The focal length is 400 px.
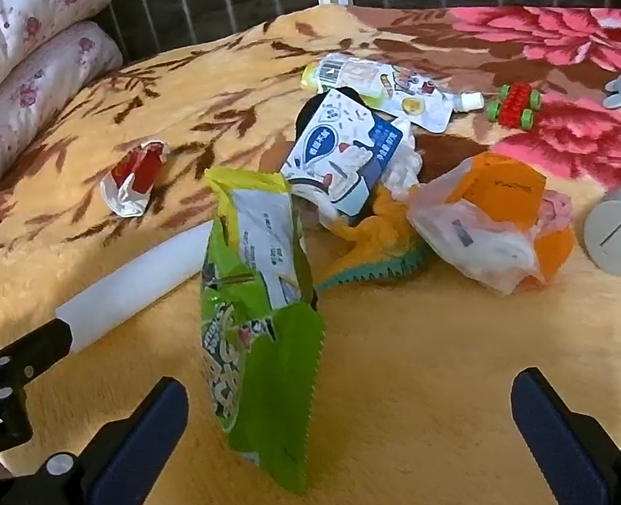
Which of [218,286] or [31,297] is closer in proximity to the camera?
[218,286]

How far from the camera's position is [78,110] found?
20.66 inches

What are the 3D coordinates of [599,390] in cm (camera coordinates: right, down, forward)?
(12.3, 5.9, 13.3)

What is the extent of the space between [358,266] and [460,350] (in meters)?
0.066

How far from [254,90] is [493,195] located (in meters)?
0.330

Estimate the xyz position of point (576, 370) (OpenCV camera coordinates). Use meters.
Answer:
(0.117, 0.052, 0.144)

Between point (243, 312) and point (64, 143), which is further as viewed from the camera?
point (64, 143)

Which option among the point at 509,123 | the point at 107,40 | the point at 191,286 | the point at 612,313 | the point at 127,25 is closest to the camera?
the point at 612,313

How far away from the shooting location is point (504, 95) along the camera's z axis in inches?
12.78

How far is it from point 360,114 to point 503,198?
9.6cm

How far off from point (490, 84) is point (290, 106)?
0.214 meters

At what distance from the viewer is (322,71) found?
35.1cm

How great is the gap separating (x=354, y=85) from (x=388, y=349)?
258mm

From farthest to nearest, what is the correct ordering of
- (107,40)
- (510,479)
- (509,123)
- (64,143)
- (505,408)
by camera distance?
1. (107,40)
2. (64,143)
3. (509,123)
4. (505,408)
5. (510,479)

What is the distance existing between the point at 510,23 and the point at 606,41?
15.3 centimetres

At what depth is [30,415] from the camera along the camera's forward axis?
0.182 meters

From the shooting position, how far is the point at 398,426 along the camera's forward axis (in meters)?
0.147

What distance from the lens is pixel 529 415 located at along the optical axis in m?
0.087

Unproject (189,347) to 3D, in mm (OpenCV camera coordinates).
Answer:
(-63, 48, 196)

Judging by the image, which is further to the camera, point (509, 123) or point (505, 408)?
point (509, 123)

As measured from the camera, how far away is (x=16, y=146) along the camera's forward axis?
474 millimetres

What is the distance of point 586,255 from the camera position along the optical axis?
0.208 metres

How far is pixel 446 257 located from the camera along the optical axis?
0.183m
